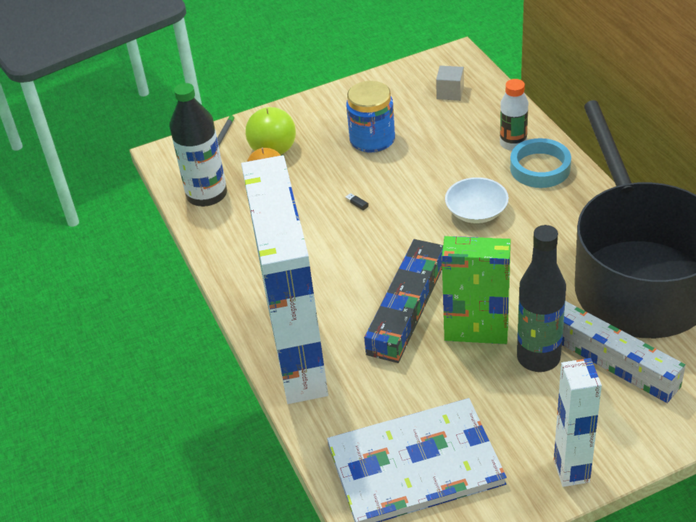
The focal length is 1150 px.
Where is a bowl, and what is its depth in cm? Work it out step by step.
Position in the image: (476, 199)
Edges: (445, 200), (507, 200)
Apparent size = 507 - 445 = 62 px
Actual size: about 9.7 cm
Depth = focal length * actual size / apparent size = 1150 * 9.7 / 62 = 179.9 cm
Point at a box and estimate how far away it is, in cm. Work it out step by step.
Position in the image: (576, 421)
Edges: (557, 420), (597, 423)
Apparent size = sqrt((597 - 557)^2 + (423 - 420)^2) = 40 px
Actual size: about 5.0 cm
Depth = focal length * actual size / apparent size = 1150 * 5.0 / 40 = 143.8 cm
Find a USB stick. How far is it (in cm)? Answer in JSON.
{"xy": [357, 201], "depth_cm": 182.2}
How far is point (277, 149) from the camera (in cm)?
189.7
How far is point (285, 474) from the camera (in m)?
2.254
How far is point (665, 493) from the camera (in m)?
2.156
